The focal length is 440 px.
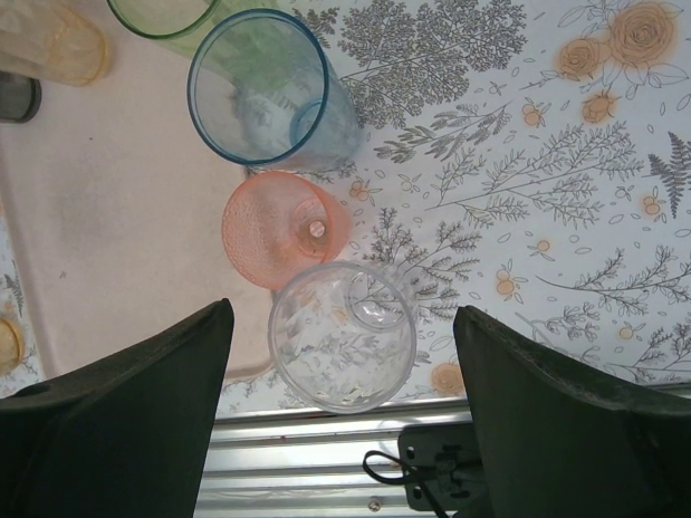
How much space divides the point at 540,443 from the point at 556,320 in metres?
0.287

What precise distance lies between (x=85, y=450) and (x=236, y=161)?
0.195 m

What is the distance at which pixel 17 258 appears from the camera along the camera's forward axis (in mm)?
457

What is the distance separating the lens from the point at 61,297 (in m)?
0.448

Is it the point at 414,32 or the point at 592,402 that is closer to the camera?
the point at 592,402

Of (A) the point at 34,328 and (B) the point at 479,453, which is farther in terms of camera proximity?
(A) the point at 34,328

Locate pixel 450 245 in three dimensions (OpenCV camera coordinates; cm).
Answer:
(8.5, -1.1, 35.4)

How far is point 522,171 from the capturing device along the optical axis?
1.103ft

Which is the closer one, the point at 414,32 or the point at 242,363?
the point at 414,32

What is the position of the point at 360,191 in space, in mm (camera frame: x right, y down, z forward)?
(12, -57, 368)

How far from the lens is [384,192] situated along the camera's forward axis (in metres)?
0.363

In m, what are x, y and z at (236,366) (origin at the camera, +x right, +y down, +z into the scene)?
(-0.101, 0.099, 0.405)

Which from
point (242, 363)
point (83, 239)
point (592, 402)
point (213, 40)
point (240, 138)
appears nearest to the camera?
point (592, 402)

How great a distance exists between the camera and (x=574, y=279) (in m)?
0.334

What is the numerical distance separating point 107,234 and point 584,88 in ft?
1.428

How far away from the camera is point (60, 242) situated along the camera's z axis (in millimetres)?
442

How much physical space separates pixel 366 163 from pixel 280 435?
0.848 ft

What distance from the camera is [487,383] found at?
0.114m

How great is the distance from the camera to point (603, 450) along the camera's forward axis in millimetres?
63

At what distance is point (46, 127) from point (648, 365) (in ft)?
1.894

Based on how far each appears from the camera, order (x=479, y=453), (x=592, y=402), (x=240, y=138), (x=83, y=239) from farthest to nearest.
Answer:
1. (x=83, y=239)
2. (x=479, y=453)
3. (x=240, y=138)
4. (x=592, y=402)

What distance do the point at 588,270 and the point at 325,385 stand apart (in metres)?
0.221

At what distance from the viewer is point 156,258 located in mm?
416
